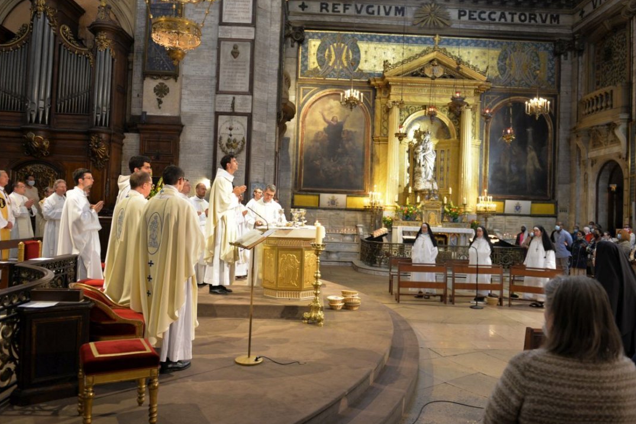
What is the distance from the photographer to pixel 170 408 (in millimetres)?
3448

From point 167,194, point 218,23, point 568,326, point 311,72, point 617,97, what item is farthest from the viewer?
point 311,72

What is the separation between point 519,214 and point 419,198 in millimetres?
4094

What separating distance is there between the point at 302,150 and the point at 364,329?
514 inches

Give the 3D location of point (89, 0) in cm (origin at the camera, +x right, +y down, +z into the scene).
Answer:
(-579, -534, 1217)

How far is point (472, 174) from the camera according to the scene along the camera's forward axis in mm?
18207

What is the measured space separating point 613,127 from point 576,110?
3006 mm

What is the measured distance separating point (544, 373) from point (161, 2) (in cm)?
1225

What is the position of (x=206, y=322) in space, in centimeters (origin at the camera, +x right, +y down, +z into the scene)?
(-137, 136, 601)

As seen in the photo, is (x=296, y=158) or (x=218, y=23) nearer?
(x=218, y=23)

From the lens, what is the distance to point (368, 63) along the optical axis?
18596 millimetres

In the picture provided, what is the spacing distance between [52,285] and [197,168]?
21.6ft

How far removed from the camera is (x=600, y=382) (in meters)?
1.63

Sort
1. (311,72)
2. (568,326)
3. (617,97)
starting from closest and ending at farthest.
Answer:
(568,326), (617,97), (311,72)

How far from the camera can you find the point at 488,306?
31.3ft

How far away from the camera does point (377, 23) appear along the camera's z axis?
18.5 meters

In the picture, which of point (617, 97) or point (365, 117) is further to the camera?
point (365, 117)

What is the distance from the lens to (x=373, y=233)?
1512 centimetres

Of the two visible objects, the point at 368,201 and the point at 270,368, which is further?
the point at 368,201

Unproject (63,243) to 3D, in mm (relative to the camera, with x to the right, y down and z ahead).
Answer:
(-3544, 436, 6773)

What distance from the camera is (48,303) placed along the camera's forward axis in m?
3.70

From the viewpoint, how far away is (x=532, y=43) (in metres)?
18.7

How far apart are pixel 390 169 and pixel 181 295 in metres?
14.6
